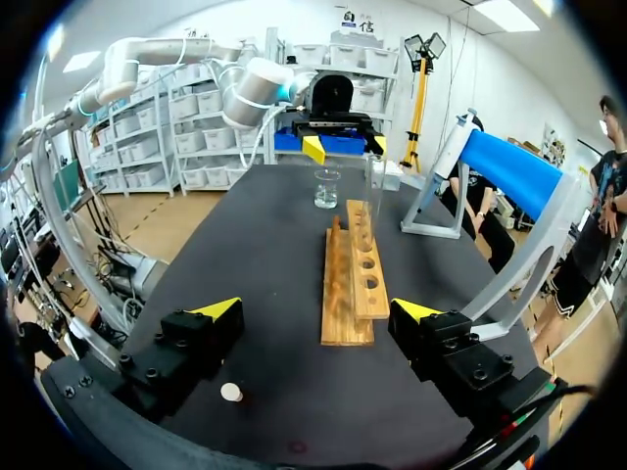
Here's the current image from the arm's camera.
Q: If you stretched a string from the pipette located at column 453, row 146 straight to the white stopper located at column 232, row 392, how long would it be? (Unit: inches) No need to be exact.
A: approx 19 inches
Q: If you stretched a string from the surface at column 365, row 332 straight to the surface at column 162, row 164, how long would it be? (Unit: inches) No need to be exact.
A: approx 128 inches
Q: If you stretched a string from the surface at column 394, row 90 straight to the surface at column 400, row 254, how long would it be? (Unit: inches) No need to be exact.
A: approx 83 inches
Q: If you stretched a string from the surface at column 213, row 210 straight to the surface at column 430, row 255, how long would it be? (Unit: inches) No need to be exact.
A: approx 21 inches
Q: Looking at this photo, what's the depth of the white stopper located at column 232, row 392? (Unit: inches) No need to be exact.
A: 6 inches from the camera.
